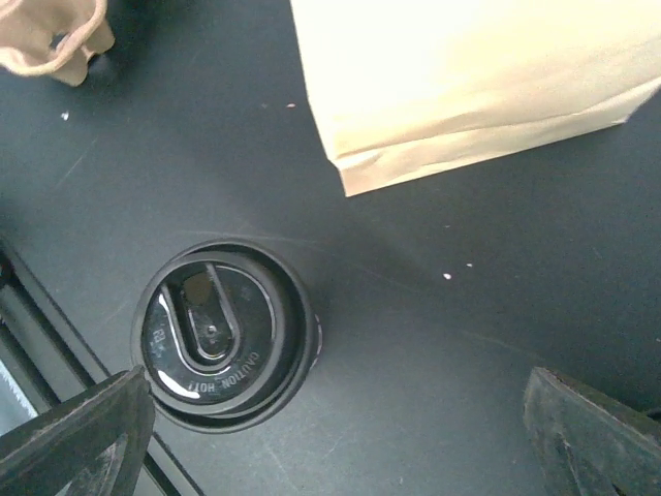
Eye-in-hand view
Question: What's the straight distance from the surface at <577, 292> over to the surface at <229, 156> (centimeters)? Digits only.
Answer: 27.8

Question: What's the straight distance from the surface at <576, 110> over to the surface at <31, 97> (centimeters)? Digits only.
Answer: 46.0

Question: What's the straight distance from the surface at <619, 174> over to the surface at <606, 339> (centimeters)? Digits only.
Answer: 11.7

